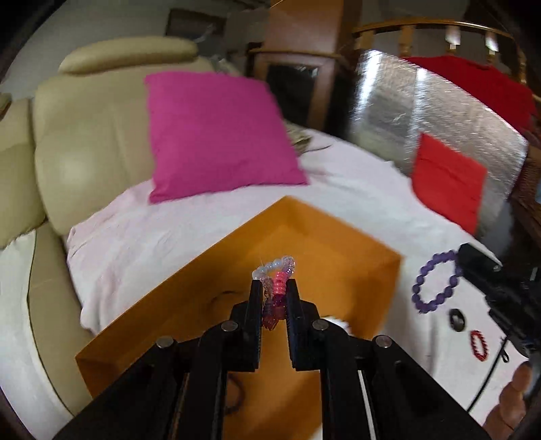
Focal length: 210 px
### Find the depth of the white sheet @ column 152, row 237. (in inches)
12.2 inches

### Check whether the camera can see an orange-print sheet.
no

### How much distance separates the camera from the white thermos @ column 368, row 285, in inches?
I can't see the white thermos here.

### Does this frame include the orange box?
yes

